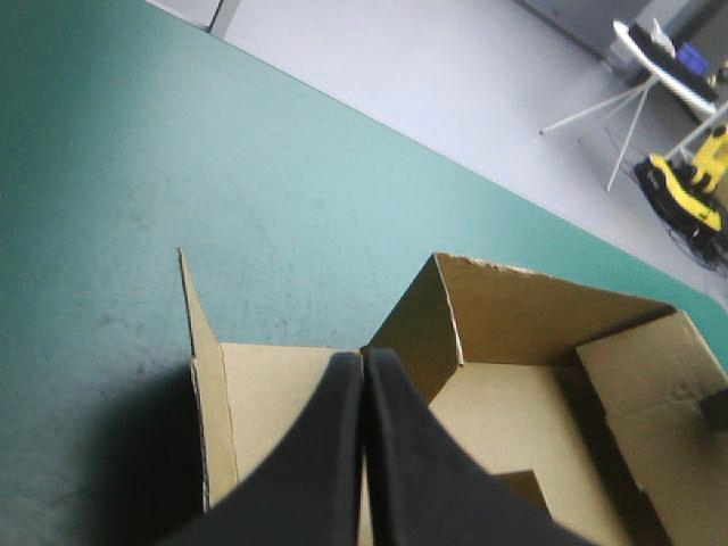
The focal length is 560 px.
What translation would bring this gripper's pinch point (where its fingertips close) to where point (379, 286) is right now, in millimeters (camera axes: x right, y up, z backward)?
(15, -3, -345)

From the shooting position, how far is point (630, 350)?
17.78 inches

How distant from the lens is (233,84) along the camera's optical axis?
0.534 metres

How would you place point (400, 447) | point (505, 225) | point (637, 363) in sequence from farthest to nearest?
point (505, 225)
point (637, 363)
point (400, 447)

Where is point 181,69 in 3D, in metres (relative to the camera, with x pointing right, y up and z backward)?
(-0.158, 0.155, -0.502)

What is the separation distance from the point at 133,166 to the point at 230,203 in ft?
0.234

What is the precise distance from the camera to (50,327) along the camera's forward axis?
29.0 centimetres

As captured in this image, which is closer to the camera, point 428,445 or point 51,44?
point 428,445

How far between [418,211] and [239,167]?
0.202 meters

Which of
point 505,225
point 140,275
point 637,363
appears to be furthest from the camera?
point 505,225

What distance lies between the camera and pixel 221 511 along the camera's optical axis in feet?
0.212

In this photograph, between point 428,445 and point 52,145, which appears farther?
point 52,145

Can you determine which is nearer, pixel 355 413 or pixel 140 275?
pixel 355 413

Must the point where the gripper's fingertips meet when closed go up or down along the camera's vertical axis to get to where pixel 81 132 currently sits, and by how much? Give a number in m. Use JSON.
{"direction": "up", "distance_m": 0.108}

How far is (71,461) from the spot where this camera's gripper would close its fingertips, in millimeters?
201

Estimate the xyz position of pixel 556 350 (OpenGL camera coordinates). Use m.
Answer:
(0.165, -0.089, -0.472)

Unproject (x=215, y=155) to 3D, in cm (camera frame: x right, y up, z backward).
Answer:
(-11.5, 7.2, -45.2)

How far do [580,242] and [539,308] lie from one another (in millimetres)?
429

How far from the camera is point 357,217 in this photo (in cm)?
50.8

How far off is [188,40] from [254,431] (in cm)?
38.8

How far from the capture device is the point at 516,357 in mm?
463

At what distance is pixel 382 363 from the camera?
0.108 metres

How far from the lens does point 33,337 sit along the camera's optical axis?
0.282 metres

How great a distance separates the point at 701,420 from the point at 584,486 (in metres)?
0.097

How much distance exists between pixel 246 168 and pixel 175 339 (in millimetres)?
181

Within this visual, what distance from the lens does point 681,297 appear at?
0.847 meters

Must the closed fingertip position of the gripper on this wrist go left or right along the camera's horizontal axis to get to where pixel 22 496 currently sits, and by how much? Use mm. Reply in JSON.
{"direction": "left", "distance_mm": 143}
